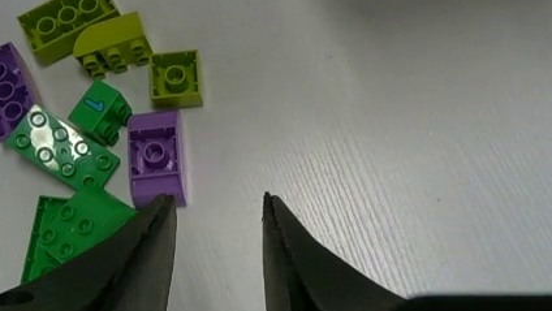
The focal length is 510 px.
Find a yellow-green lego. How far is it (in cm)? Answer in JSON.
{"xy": [52, 25], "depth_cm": 35.3}
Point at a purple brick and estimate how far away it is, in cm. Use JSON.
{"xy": [7, 90], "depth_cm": 34.0}
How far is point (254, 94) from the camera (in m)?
0.345
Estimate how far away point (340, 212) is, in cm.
31.9
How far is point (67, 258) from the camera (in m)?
0.283
